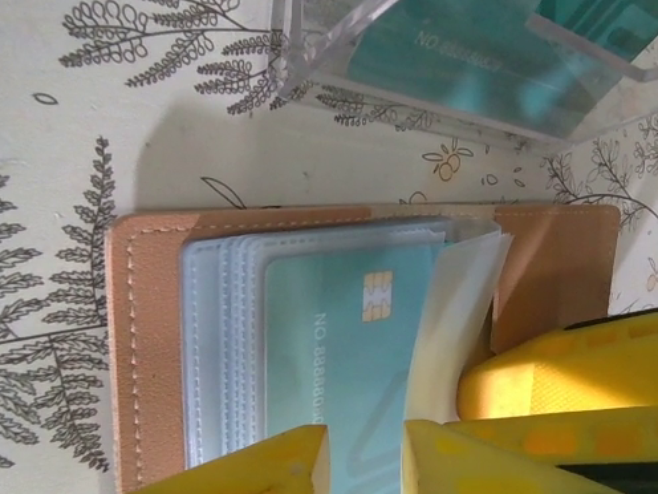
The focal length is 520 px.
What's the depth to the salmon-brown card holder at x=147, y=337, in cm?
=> about 9.5 cm
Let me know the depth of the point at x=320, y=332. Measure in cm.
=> about 10.8 cm
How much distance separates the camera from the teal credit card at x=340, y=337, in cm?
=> about 11.1 cm
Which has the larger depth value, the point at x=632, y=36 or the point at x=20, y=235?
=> the point at x=632, y=36
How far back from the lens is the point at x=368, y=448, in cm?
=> about 12.2 cm
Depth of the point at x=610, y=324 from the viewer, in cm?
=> about 13.8 cm
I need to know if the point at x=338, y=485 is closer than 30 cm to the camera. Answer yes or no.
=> yes
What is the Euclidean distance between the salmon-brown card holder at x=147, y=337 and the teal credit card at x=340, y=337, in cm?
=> about 3.9 cm
